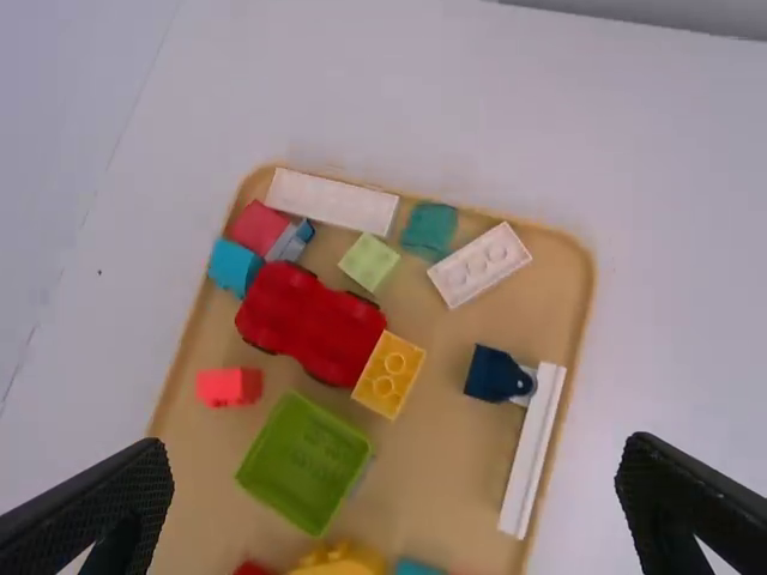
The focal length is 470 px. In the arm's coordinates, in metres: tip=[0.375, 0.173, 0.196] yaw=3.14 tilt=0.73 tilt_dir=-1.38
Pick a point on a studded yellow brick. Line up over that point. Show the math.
Studded yellow brick: at (390, 375)
Spot straight below the gripper: (452, 430)
Offset right in the picture ~ -0.037 m
Offset up in the picture ~ 0.034 m
Picture right, in the arm's axes = (cos(yaw), sin(yaw)) = (cos(3.14), sin(3.14)) = (-1.000, 0.002)
Picture up, in the arm's axes = (-sin(yaw), cos(yaw)) = (-0.002, -1.000)
Move = offset right * picture right + offset up * picture up = -0.037 * (-1.000, 0.002) + 0.034 * (-0.002, -1.000) = (0.037, -0.034) m
Goal = tip + move = (0.375, 0.173) + (0.037, -0.034) = (0.412, 0.139) m
Distance to move = sqrt(0.037**2 + (-0.034)**2) = 0.050 m
Already lined up (within 0.02 m)? 0.050 >= 0.02, so no
